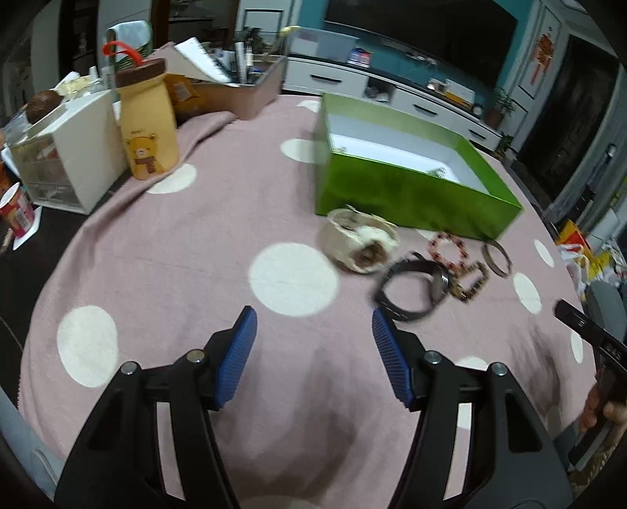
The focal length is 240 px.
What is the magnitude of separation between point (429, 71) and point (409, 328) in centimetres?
230.2

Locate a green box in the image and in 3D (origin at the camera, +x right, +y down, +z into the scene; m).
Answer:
(412, 192), at (0.097, -0.055, 0.218)

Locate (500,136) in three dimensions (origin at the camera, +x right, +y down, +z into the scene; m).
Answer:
(1.813, -1.081, 1.620)

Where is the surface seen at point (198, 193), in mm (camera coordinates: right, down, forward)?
(-123, -59, 232)

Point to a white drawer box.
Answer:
(67, 153)

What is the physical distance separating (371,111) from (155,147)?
31.4 cm

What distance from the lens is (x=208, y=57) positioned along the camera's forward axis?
0.303m

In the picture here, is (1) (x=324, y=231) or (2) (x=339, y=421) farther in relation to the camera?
(1) (x=324, y=231)

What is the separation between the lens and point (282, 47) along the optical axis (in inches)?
52.93

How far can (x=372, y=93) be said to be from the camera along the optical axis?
1.575m

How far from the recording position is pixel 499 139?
5.381ft

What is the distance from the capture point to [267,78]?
345 millimetres

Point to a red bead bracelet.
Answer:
(449, 247)

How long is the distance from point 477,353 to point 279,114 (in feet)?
1.521

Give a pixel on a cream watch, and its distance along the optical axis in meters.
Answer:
(361,243), 0.183 meters

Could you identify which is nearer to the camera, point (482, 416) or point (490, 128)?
point (482, 416)

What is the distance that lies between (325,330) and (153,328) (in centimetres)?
13.0

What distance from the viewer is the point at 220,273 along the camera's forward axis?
7.20 inches

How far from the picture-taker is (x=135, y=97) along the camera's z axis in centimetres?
15.7

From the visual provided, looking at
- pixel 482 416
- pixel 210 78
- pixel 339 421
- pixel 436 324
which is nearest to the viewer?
pixel 482 416

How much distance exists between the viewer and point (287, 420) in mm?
125

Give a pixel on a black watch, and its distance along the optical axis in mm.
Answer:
(415, 290), 208 mm

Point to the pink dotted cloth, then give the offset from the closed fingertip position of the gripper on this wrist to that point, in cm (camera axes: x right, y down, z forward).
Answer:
[196,243], offset (-10.3, -3.9, 6.4)
